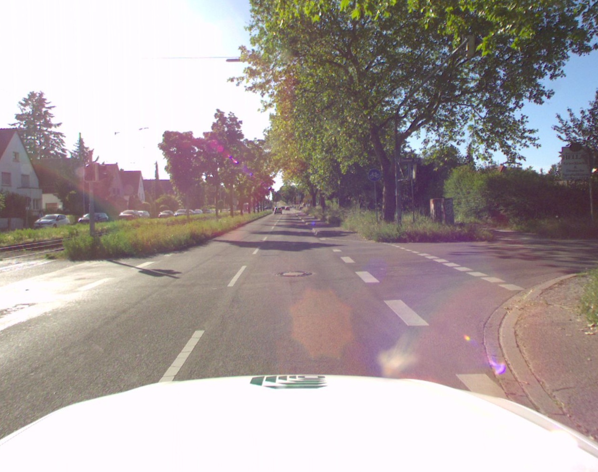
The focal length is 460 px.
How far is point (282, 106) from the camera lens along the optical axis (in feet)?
61.4

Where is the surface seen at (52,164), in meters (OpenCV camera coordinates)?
(-35.36, -10.13, 63.54)

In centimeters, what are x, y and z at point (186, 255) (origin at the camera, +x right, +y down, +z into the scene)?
(-361, 58, 1452)

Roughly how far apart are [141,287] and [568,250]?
10.6 metres

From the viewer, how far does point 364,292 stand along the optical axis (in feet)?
25.4

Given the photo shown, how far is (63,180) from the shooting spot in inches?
2275

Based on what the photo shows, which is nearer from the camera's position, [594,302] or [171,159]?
[594,302]

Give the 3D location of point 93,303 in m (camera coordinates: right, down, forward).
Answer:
(-3.26, 1.03, 7.18)

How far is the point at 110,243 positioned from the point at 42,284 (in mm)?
5350

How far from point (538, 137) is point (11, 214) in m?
42.4

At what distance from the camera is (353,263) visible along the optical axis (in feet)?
37.8

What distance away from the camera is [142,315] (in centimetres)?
635

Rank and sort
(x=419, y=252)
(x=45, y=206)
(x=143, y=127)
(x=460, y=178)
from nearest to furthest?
(x=419, y=252)
(x=143, y=127)
(x=460, y=178)
(x=45, y=206)

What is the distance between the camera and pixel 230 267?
37.1 feet

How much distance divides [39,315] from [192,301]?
7.06 ft

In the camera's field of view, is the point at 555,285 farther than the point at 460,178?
No

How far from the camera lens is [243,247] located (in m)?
17.3

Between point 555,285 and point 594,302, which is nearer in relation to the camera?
point 594,302

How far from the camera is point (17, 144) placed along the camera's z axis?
165 feet

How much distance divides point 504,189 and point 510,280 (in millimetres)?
13286

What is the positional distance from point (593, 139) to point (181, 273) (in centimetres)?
1757

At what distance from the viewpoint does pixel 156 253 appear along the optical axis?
1502cm

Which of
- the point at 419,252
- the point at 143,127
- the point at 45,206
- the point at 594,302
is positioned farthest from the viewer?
the point at 45,206
